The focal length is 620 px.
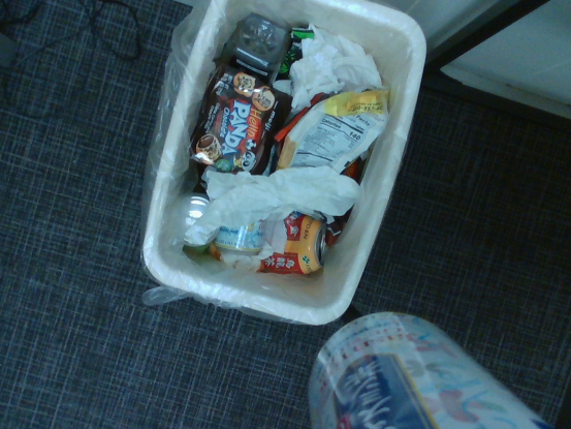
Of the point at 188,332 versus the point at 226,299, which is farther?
the point at 188,332

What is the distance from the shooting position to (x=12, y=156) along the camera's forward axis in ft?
2.191

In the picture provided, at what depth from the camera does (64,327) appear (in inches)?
26.97

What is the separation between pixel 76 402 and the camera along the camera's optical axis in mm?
693

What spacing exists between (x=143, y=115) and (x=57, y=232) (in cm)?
15.5

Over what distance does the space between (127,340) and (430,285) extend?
13.54 inches

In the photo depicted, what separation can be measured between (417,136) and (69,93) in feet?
1.245

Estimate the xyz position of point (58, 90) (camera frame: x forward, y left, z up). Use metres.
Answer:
(0.666, 0.239, 0.131)

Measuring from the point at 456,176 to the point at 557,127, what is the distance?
0.120 metres

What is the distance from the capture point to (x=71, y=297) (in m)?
0.683

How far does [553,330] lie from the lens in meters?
0.731

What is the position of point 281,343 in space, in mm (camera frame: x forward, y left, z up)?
(703, 5, -145)

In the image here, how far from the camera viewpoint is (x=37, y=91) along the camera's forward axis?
665mm

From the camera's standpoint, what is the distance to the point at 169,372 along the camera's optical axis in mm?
697

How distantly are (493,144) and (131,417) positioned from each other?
505 mm

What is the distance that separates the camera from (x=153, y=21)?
2.195ft

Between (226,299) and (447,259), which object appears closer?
(226,299)

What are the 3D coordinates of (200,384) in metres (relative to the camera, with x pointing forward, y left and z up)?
(0.701, 0.094, -0.189)

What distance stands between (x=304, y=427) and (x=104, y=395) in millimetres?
224

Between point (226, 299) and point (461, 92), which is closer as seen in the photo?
point (226, 299)

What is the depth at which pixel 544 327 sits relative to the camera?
0.730m
